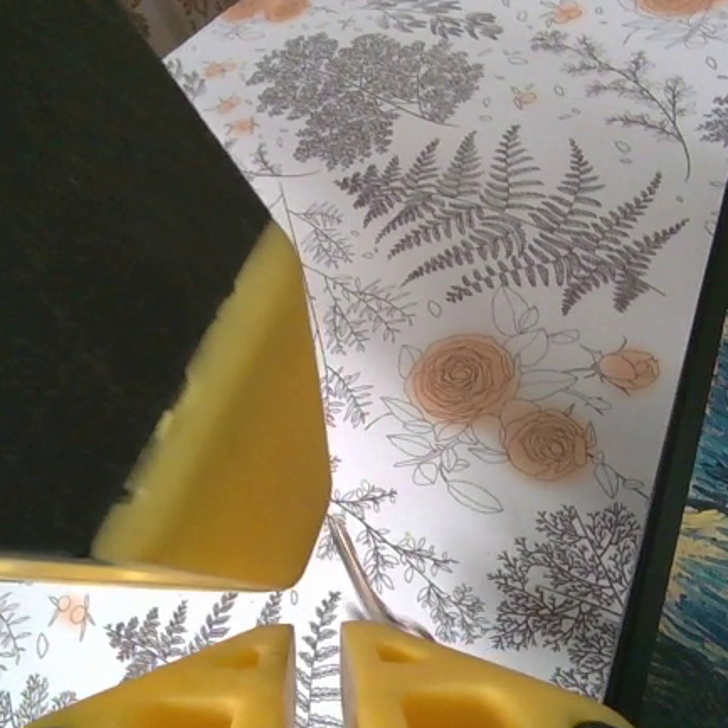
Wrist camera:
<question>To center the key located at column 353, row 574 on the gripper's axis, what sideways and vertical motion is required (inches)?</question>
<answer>0.6 inches right, 3.0 inches down</answer>
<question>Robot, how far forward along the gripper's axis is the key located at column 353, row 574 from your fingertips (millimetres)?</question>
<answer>~108 millimetres</answer>
